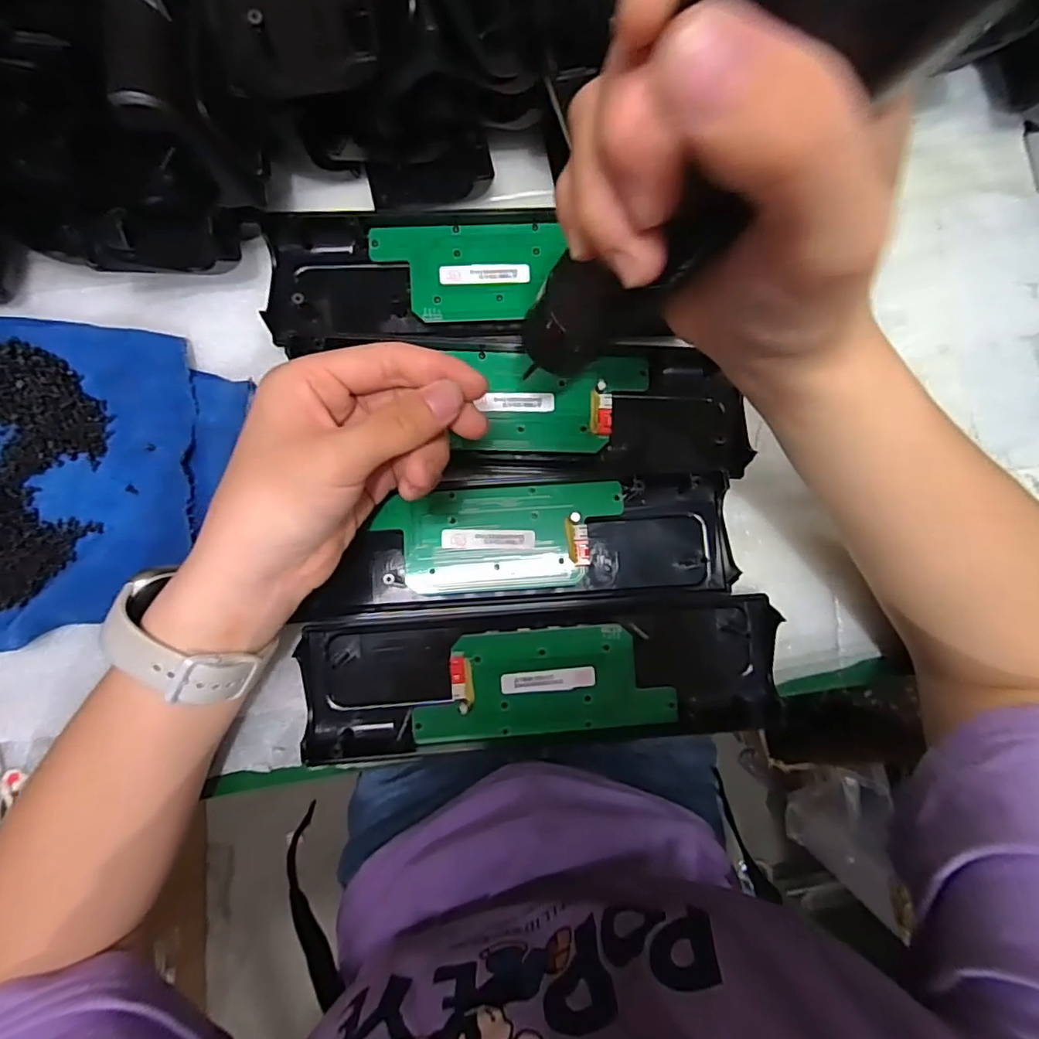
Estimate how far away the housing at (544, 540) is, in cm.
29.2
